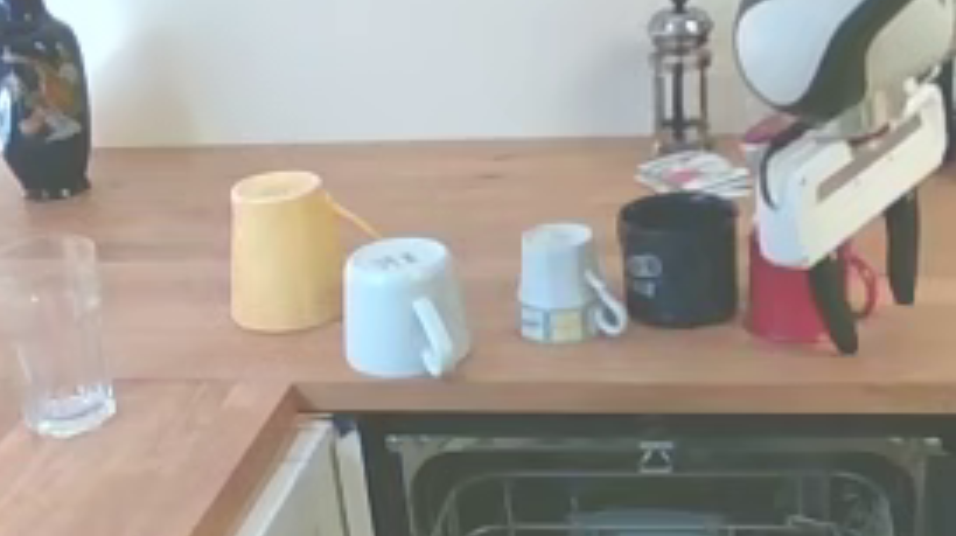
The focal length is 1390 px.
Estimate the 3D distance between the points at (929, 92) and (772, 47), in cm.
25.1
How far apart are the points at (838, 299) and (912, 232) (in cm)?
9.7
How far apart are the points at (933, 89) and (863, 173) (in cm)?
9.2
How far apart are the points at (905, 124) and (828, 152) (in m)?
0.100
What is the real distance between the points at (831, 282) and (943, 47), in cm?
21.5
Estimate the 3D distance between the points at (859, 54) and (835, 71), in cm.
1.7
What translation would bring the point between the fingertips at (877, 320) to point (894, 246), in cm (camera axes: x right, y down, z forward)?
1.4, -5.7, 0.2
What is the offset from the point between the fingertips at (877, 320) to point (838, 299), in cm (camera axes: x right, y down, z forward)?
-4.2, -1.6, -5.6
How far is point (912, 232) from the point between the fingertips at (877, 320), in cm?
7.2
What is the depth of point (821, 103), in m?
0.827
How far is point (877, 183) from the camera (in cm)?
100.8
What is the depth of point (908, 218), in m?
1.058
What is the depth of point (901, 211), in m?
1.053
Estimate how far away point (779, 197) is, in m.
0.950
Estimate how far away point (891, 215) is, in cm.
106.1
